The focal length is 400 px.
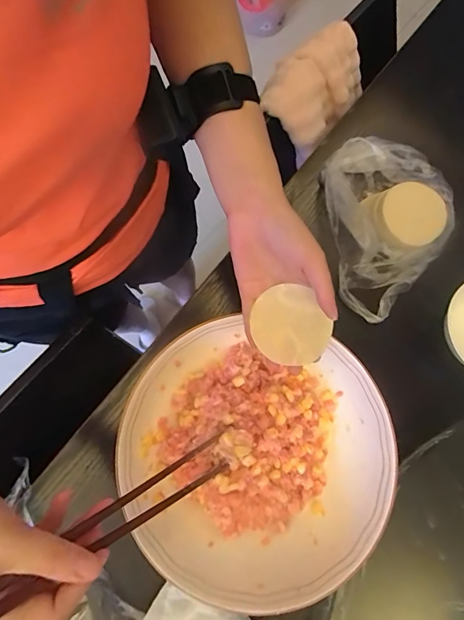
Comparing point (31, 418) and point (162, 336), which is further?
point (31, 418)

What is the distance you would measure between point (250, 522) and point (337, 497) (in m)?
0.094

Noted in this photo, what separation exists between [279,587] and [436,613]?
17.0 centimetres

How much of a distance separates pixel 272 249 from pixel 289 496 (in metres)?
0.257

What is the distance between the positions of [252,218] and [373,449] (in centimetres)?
26.7

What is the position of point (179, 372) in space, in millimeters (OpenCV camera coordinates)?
(-56, 67, 431)

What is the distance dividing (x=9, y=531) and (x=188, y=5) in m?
0.379

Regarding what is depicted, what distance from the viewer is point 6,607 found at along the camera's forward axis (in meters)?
0.235

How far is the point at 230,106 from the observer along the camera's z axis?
1.029 feet

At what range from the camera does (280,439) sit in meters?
0.411

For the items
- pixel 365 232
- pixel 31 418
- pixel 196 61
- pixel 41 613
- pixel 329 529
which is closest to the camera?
pixel 41 613

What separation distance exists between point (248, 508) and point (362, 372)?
0.175 meters

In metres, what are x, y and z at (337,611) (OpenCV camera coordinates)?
(0.104, 0.296, 0.401)

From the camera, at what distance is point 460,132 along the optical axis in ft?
2.745

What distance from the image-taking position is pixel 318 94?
541mm

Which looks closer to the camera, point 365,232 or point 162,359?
point 162,359

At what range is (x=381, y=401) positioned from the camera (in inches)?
15.26

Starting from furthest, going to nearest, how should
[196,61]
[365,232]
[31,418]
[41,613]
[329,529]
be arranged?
[31,418] → [365,232] → [329,529] → [196,61] → [41,613]

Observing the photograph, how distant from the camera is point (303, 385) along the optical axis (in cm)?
43.8

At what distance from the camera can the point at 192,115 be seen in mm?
322

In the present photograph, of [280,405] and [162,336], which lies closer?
[280,405]

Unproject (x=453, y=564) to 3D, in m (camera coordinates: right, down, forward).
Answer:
(0.223, 0.256, 0.407)

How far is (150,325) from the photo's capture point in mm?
1203
